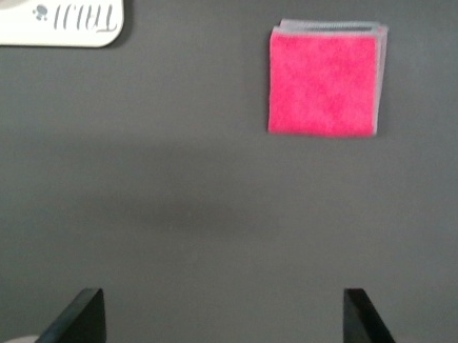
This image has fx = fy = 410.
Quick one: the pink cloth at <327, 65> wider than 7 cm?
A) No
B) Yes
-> B) Yes
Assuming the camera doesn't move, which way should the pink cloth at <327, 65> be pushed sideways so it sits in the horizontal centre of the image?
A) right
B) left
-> B) left
